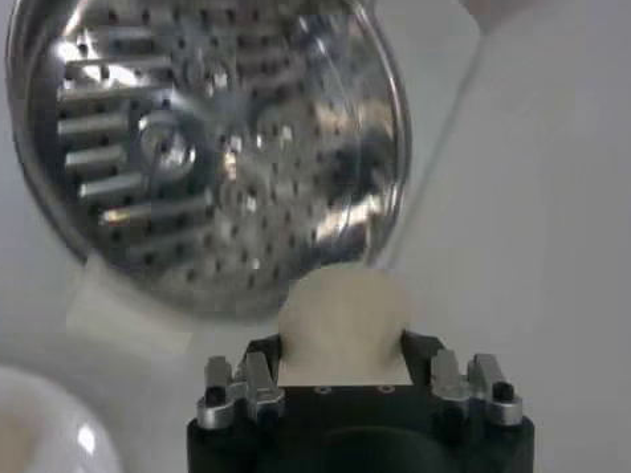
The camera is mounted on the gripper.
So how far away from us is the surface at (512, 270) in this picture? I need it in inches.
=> About 19.0 inches.
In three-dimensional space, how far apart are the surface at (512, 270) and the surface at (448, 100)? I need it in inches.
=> About 14.2 inches.
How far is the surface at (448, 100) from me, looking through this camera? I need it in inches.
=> About 28.6 inches.
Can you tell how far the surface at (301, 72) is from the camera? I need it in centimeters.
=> About 41.2 centimeters.
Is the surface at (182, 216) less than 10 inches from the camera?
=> No.
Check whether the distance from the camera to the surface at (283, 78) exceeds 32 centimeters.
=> Yes.
